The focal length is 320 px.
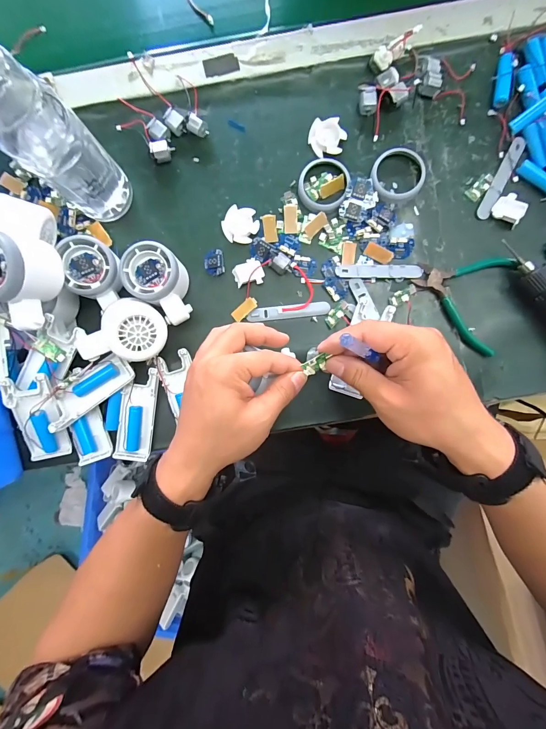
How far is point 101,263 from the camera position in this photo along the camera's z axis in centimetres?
33.0

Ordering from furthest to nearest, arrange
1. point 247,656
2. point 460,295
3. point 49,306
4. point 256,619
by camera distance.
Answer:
point 460,295
point 49,306
point 256,619
point 247,656

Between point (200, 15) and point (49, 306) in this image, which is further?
point (200, 15)

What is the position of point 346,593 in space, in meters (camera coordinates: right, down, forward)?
(0.058, 0.179, 0.252)

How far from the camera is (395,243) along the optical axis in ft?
1.19

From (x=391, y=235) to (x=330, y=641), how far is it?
14.92 inches

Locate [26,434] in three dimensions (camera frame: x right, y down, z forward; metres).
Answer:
(-0.262, 0.074, 0.344)

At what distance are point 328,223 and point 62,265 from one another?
0.916 ft

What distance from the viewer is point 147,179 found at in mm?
377

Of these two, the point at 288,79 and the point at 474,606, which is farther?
the point at 474,606

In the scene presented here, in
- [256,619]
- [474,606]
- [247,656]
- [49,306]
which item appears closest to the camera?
[247,656]

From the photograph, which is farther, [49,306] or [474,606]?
[474,606]

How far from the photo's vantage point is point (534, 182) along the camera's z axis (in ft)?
1.17

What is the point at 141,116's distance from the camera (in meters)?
0.36

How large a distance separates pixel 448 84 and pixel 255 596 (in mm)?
578

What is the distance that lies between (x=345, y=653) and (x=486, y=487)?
0.15m

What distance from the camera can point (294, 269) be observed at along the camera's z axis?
369 millimetres

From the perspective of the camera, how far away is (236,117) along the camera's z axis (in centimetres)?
37.1

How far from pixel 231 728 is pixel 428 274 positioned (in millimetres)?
402

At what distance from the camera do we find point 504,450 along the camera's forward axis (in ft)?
0.79

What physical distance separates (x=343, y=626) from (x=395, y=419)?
15.3 centimetres

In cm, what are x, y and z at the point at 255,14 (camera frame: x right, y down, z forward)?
(-2.0, -40.2, 37.2)

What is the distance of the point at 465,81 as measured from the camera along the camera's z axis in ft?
1.20
